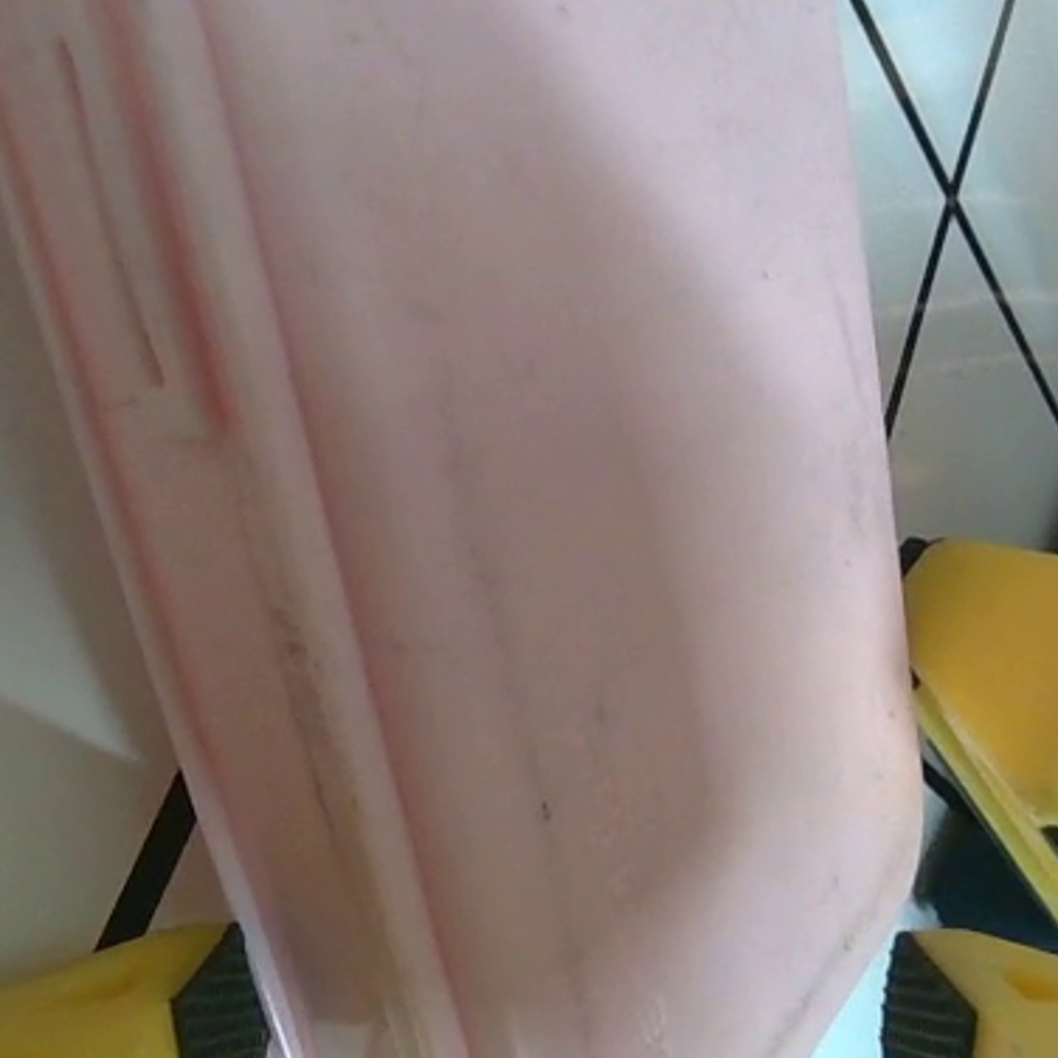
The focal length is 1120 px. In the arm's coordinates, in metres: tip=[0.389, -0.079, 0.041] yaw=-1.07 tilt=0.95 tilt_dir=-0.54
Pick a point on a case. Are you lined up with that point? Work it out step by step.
Case: at (510, 460)
Where the gripper would land, going straight down: (576, 983)
Gap right in the image ≈ -0.009 m
Gap up in the image ≈ 0.045 m
Image right, in the arm's axes = (cos(yaw), sin(yaw)) = (cos(-1.07), sin(-1.07)) = (0.480, -0.877)
Image up, in the arm's axes = (-sin(yaw), cos(yaw)) = (0.877, 0.480)
Move = gap right * image right + gap up * image up = -0.009 * (0.480, -0.877) + 0.045 * (0.877, 0.480) = (0.035, 0.029) m
New position = tip + move = (0.389, -0.079) + (0.035, 0.029) = (0.424, -0.050) m
Length of the move = sqrt(0.035^2 + 0.029^2) = 0.045 m
Lined up (within 0.02 m)? 0.045 >= 0.02, so no
